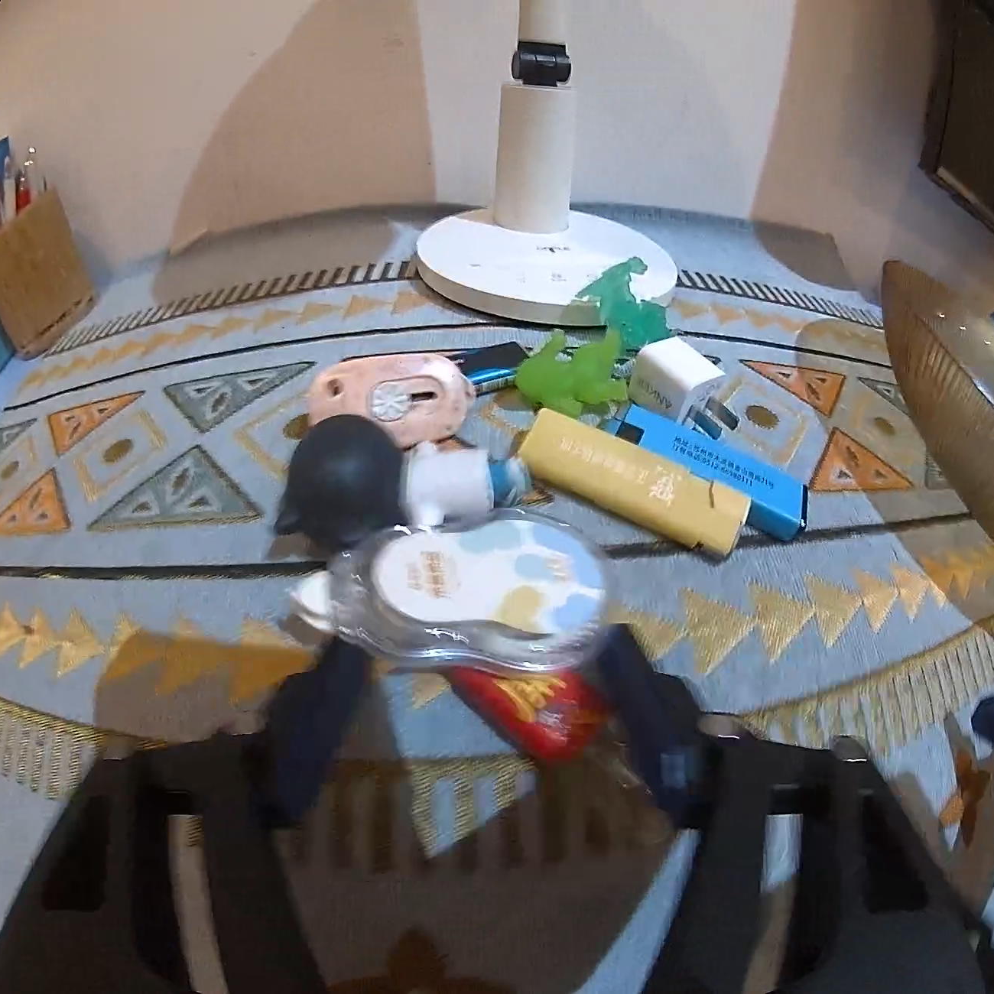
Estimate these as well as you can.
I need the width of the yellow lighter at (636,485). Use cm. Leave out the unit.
2.3
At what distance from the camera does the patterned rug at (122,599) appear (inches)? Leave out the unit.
5.0
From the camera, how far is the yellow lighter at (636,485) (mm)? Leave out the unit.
141
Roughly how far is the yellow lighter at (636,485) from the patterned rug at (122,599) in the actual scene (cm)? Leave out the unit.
17.9
